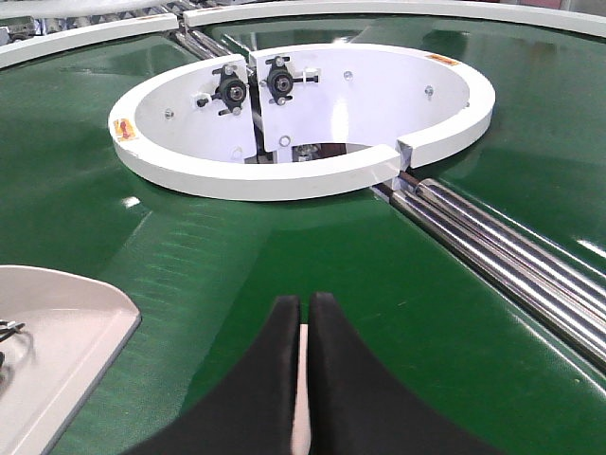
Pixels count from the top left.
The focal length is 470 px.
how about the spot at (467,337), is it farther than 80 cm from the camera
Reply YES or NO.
NO
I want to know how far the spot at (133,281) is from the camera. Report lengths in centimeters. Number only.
47.9
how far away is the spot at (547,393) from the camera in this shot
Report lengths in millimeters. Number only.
351
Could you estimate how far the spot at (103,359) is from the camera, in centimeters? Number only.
39.5
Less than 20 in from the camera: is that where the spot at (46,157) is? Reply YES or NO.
NO
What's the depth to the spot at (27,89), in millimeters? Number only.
1010
